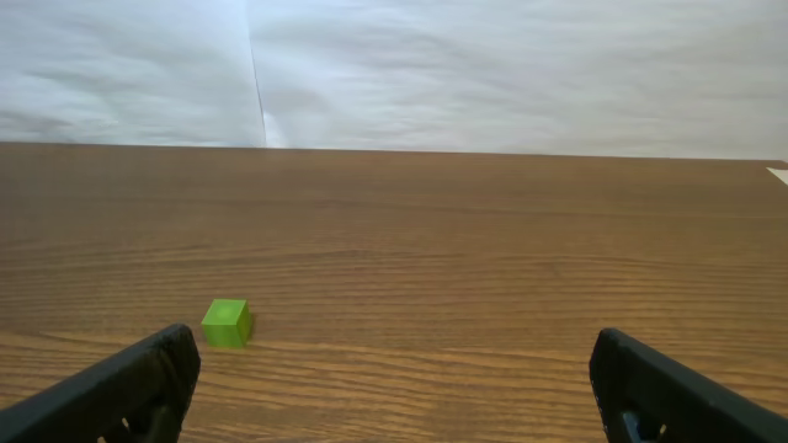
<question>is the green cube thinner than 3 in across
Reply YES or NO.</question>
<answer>YES</answer>
